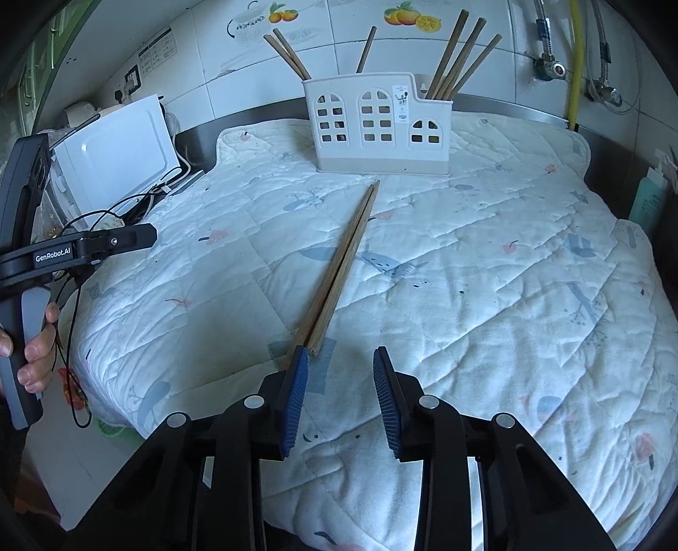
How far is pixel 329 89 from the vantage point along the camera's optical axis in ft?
0.860

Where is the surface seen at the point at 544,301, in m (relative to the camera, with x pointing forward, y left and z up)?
(0.143, -0.147, -0.009)

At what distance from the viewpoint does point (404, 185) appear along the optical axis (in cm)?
29.1

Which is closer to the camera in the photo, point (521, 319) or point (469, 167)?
point (521, 319)

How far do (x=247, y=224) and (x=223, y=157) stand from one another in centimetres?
37.6

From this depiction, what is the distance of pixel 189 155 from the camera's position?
574 millimetres

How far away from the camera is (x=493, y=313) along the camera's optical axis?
0.147m

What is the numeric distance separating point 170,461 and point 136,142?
2.144ft

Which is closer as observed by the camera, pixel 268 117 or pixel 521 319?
pixel 521 319

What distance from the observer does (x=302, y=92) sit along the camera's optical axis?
413mm

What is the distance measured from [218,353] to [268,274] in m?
0.077

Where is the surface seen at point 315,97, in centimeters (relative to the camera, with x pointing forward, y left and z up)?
(27.6, 3.0, 25.1)

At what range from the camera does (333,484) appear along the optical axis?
93 millimetres

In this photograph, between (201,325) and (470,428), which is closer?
(470,428)

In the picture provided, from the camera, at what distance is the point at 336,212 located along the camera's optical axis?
261 millimetres

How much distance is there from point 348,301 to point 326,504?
12.5cm

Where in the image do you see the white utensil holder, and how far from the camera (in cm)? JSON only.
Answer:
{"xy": [382, 123], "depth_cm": 27.8}

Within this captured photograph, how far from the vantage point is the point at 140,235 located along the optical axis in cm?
14.9
